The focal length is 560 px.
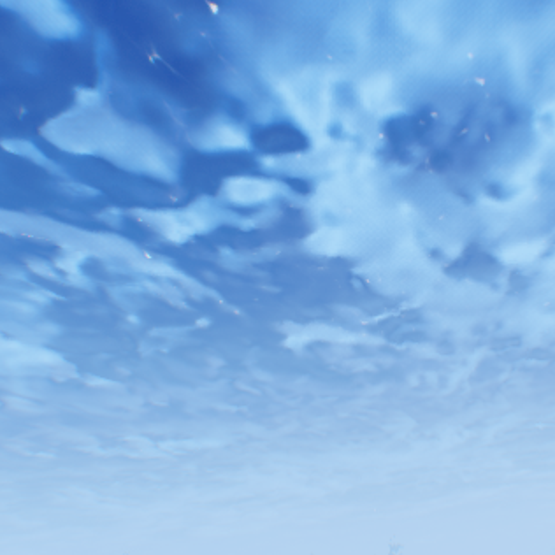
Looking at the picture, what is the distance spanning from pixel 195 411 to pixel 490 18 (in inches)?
783

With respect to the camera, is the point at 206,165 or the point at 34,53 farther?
the point at 206,165

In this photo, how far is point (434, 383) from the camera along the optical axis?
864 inches

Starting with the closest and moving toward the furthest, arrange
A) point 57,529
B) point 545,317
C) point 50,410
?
1. point 545,317
2. point 50,410
3. point 57,529

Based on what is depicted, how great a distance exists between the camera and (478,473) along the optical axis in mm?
38983

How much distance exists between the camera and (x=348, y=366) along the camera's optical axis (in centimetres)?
2006

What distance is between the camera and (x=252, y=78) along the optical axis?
9.03 m

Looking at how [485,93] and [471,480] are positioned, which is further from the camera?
[471,480]

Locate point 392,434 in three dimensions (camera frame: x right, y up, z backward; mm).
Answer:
(6065, -8060, -28621)

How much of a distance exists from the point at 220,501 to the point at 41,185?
36.4 metres

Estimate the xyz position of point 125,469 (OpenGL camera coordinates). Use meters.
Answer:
(-7.81, -10.32, -32.82)

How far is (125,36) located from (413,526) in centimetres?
6818

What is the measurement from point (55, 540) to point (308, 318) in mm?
49594

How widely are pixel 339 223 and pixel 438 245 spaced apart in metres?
2.61

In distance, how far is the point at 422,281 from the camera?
14.7m

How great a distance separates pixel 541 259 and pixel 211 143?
29.1 ft

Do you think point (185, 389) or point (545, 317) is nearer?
point (545, 317)

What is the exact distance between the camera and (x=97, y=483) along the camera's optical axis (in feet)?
117

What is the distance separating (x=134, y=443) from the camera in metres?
28.1

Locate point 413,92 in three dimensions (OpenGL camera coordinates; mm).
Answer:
(2315, 3122, -9078)

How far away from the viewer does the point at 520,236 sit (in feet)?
41.8

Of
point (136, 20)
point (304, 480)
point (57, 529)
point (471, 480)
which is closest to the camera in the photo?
point (136, 20)

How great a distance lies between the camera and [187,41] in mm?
8502
